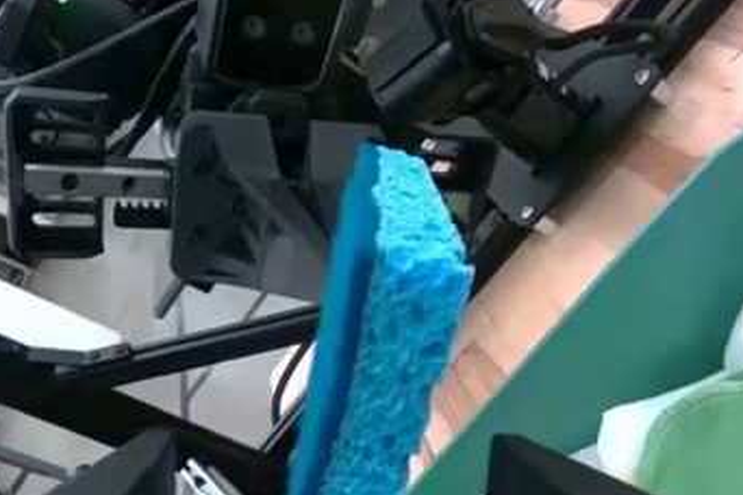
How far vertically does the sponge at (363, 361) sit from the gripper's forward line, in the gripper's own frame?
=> Up: 2.7cm
